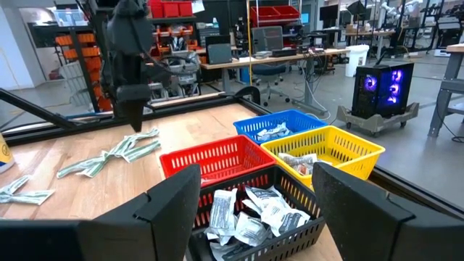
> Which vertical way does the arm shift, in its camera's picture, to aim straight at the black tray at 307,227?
down
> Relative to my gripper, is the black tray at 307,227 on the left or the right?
right
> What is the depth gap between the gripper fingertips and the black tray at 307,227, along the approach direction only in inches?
3.8 inches
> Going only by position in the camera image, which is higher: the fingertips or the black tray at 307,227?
the fingertips
